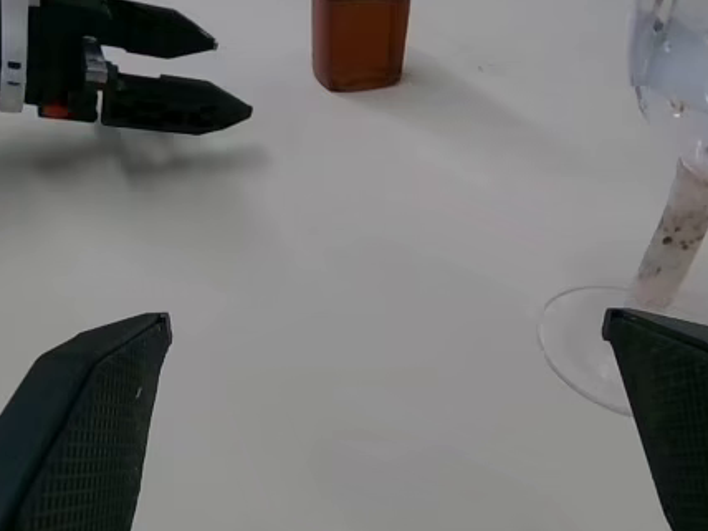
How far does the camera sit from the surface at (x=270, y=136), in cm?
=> 39.0 centimetres
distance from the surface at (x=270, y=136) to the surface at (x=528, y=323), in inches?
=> 7.8 inches
